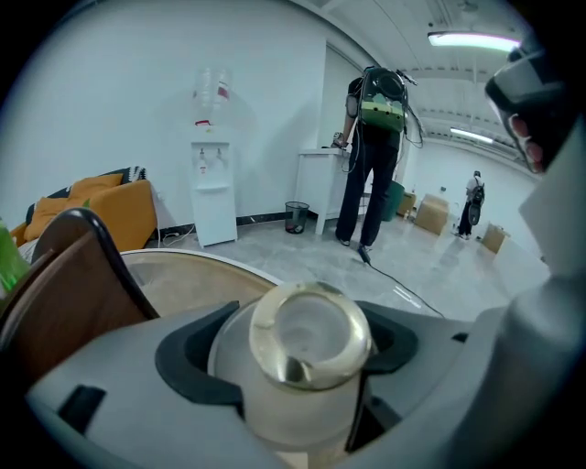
Camera-to-person near column 371, row 156 range? No need to be exact.
roughly 3 ft

Checking: how far is point column 177, row 205 from my camera right now? No need to be exact.
roughly 3 ft

Tell me which of point column 403, row 299 and point column 300, row 164 is more distant from the lens.
point column 300, row 164

How far is point column 256, row 122 from where the picture was taken? No need to be exact.
roughly 4 ft

Which of these is closer to the viewer: point column 255, row 219 or point column 386, row 225?
point column 255, row 219

Could you estimate how far point column 295, row 217 is from the camera? No need to be exact.
roughly 5 ft

distance from the person near column 371, row 156 to point column 255, row 219? No need to be exact.
roughly 4 ft

Give me the direct distance from point column 300, row 164 to point column 386, row 225. No need to be exact.
roughly 6 ft

